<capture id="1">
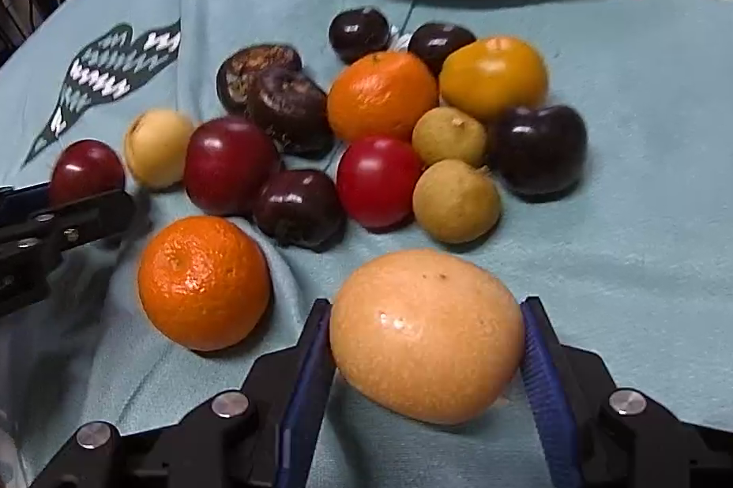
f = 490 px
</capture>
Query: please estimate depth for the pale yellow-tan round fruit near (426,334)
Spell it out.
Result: Ten centimetres.
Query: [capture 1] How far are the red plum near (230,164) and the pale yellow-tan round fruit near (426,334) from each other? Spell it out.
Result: Eleven centimetres.
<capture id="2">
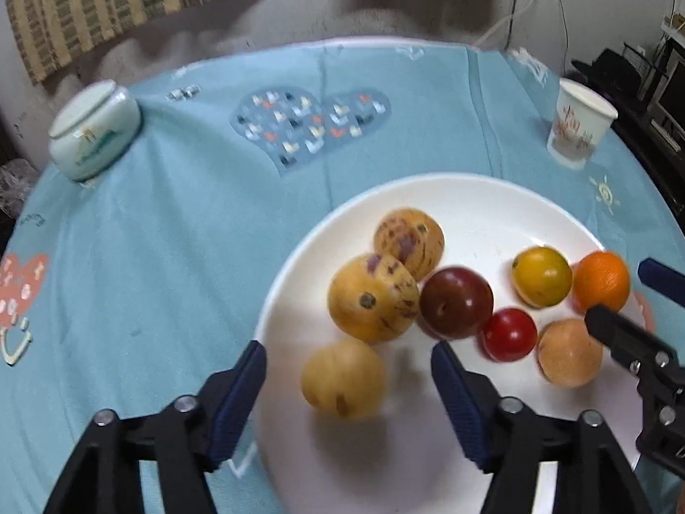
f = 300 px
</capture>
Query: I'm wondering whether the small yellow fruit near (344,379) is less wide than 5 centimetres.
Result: Yes.
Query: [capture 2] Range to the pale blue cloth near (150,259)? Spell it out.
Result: Twenty centimetres.
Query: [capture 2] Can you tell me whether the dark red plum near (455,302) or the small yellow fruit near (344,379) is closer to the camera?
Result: The small yellow fruit.
